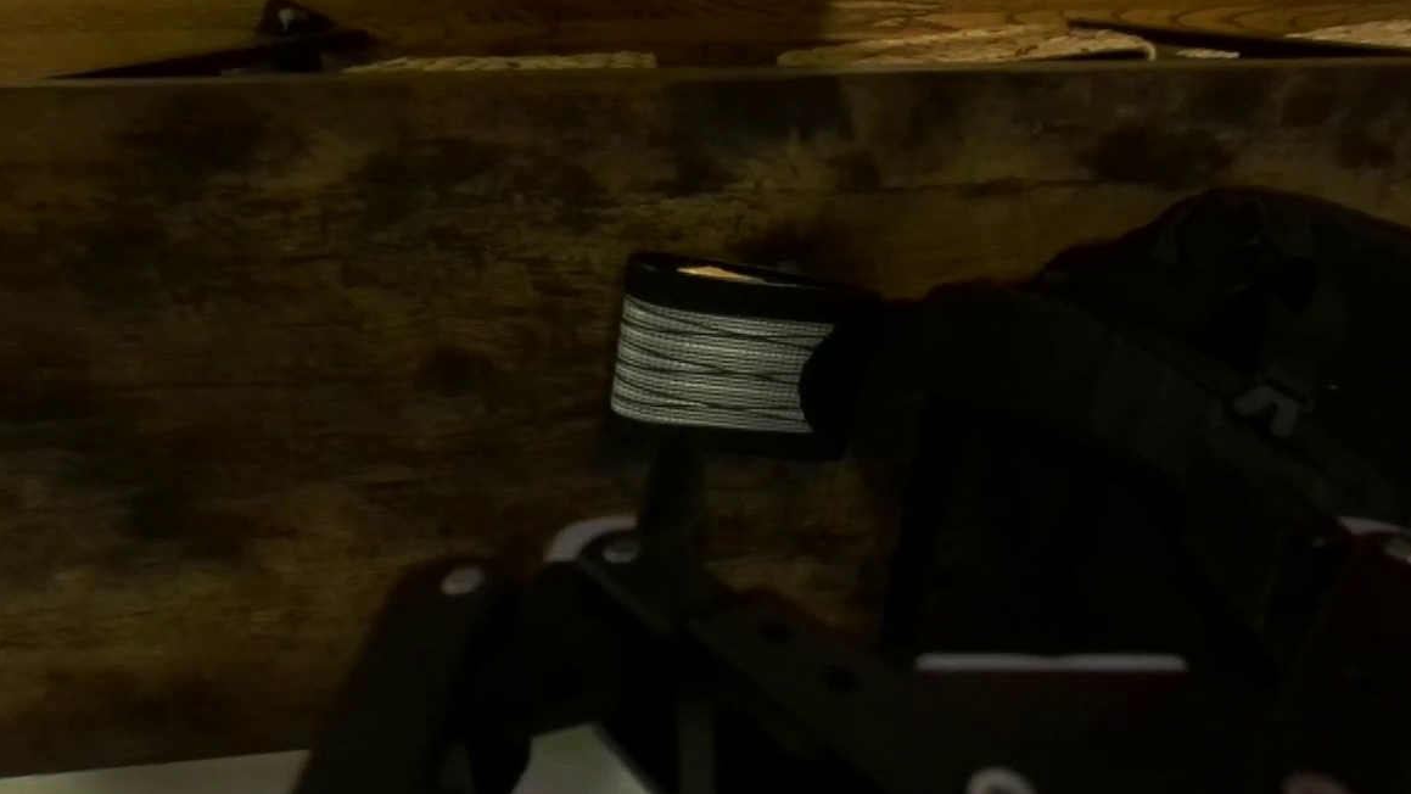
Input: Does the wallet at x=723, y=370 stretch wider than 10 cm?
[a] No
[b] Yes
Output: [a] No
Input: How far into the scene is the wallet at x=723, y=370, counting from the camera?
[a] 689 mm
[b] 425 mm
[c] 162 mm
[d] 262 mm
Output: [b] 425 mm
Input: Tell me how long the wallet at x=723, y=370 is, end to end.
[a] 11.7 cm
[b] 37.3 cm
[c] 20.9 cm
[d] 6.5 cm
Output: [a] 11.7 cm
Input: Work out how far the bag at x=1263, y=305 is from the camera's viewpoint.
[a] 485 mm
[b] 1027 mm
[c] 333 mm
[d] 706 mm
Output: [c] 333 mm
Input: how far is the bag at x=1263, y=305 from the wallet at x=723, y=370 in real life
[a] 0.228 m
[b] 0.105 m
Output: [a] 0.228 m
